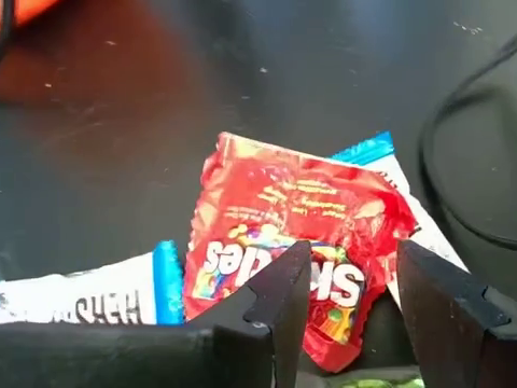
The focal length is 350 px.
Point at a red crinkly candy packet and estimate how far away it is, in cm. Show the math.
Position in the image: (281, 197)
Opposite edges: (195, 213), (385, 284)
Size in the image = sqrt((385 - 195)^2 + (284 - 213)^2) = 203 px
Physical size: about 7.6 cm
Distance = focal length * physical size / size in the image = 350 * 7.6 / 203 = 13.1 cm
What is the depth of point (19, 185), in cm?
17.5
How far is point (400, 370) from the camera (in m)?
0.121
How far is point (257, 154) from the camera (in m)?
0.138
